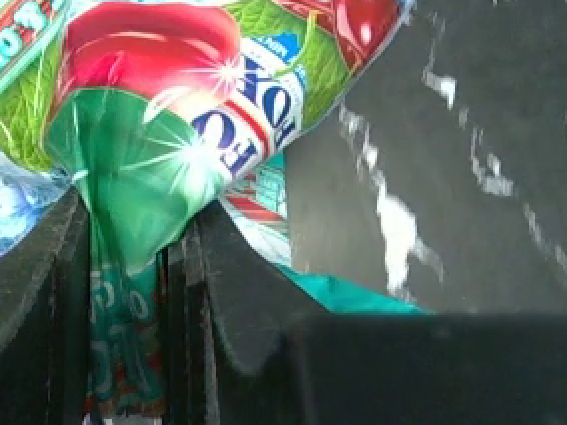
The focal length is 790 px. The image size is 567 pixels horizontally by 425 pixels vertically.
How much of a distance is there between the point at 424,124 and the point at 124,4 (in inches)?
6.00

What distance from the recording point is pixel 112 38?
128mm

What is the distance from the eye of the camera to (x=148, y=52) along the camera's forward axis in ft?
0.415

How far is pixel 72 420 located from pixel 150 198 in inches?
1.45

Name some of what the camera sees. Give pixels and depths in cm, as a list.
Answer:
- teal snack packet [158,76]: 12.4 cm

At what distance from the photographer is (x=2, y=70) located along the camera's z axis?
142mm

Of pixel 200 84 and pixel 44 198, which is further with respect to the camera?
pixel 44 198

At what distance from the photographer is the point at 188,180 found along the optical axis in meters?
0.124

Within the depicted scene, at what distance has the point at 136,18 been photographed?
0.428 feet

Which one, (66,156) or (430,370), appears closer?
(430,370)

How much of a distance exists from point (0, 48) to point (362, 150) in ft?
0.468

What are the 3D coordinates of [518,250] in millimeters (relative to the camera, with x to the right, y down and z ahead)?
(73, 11, 264)

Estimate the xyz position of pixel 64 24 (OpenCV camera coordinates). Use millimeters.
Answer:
(-39, -34, 136)

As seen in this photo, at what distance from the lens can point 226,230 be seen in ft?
0.382

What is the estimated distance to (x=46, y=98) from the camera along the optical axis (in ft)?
0.451

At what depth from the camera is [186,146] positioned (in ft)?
0.405

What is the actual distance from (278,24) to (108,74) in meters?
0.032

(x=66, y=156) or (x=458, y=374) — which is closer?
(x=458, y=374)
